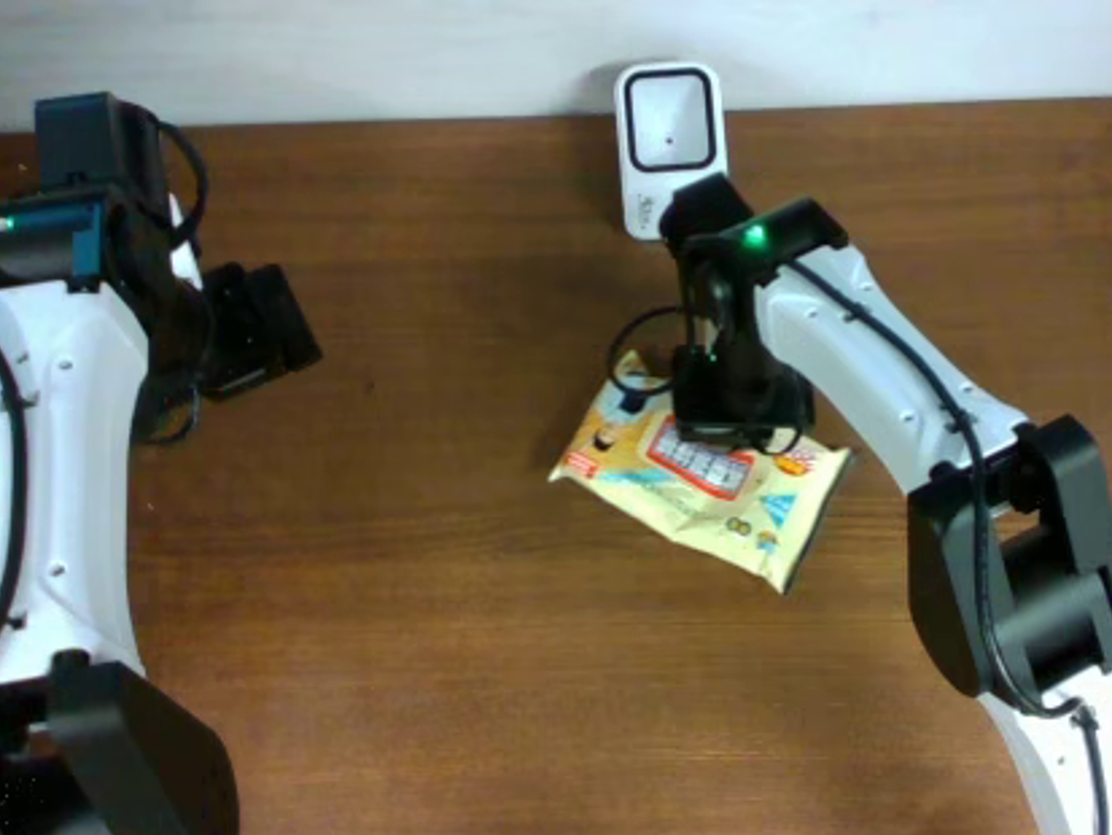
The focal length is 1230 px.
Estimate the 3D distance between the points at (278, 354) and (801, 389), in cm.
36.1
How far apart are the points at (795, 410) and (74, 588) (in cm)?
52.5
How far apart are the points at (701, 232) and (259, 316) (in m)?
0.273
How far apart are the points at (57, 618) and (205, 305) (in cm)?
27.5
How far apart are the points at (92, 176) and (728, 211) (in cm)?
36.9
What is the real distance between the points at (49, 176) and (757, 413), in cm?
45.6
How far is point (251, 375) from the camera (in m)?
0.721
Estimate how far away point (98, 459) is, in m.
0.500
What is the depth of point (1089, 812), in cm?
63.5
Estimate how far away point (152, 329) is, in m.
0.568
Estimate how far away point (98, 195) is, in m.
0.544
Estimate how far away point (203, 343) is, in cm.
67.3
